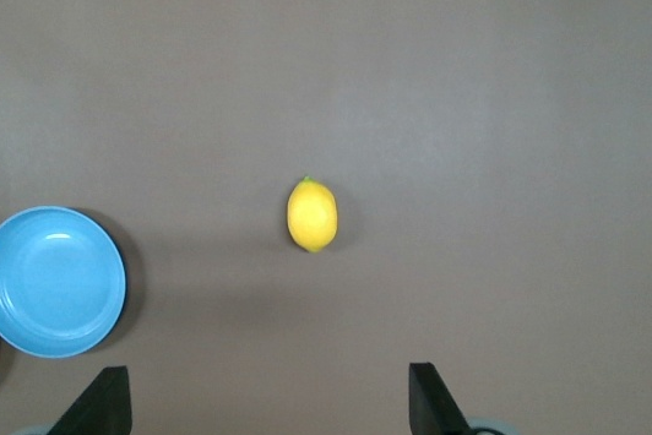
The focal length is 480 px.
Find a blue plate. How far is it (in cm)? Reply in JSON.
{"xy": [52, 268], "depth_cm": 62.7}
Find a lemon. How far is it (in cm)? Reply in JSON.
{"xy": [311, 201], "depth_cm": 55.9}
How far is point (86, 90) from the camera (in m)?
0.625
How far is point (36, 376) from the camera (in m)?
0.644
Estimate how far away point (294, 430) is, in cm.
62.6
